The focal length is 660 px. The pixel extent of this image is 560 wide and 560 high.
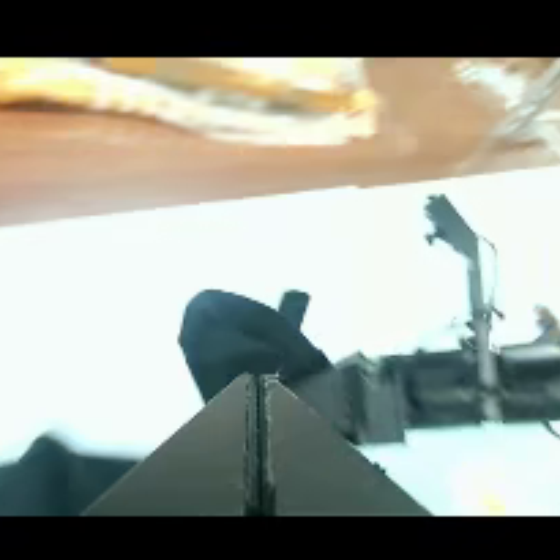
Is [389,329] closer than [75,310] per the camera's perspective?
No

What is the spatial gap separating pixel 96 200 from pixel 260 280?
219 mm

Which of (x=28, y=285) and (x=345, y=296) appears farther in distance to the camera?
(x=345, y=296)

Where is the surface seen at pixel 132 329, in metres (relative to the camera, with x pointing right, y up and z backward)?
(-0.154, -0.051, -0.682)

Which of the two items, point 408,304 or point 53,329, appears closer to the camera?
point 53,329

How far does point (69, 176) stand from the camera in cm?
77.9

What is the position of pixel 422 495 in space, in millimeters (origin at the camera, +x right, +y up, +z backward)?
(160, -243, -735)

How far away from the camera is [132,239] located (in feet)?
2.49

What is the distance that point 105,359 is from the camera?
644mm

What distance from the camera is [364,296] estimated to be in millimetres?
902

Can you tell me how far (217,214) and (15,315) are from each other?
31.2cm

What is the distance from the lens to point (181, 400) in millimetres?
658

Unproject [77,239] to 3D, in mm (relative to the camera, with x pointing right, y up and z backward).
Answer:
(-223, 45, -720)

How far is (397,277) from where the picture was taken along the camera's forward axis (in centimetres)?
96.6

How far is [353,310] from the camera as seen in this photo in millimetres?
873

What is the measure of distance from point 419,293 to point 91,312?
49.6 centimetres

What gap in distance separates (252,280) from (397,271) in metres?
0.26

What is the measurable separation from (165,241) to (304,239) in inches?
8.55

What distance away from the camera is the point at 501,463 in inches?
32.63

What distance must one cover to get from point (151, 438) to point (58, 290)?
18.1 centimetres

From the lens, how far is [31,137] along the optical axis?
79.0 centimetres
